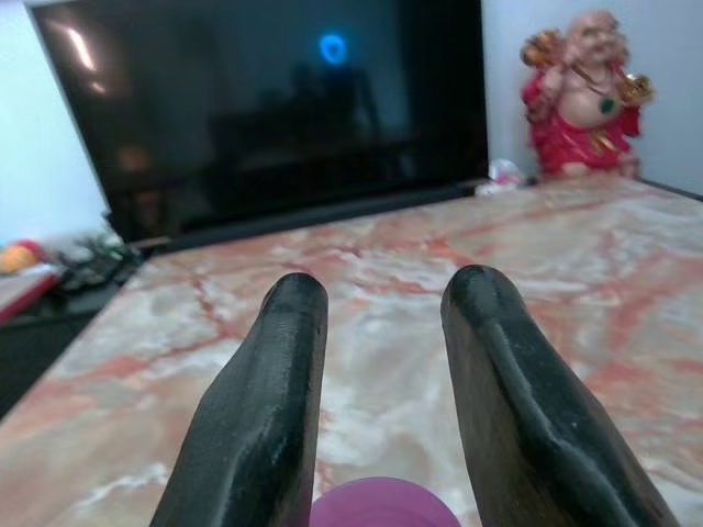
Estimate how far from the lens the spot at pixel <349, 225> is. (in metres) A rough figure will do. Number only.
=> 0.78
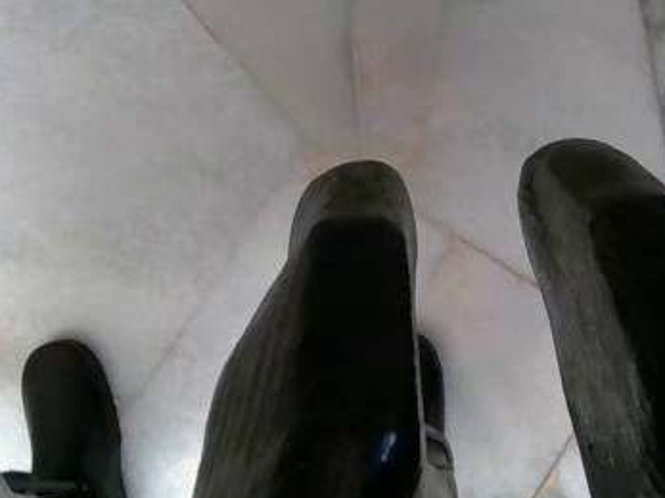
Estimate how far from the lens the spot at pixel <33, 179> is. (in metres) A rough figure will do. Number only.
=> 0.68
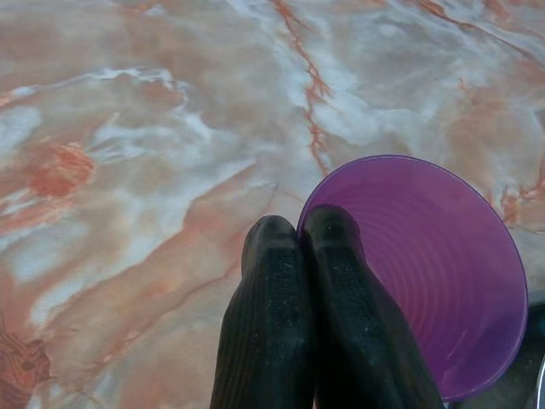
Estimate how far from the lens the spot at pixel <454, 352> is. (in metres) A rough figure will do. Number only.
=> 0.11
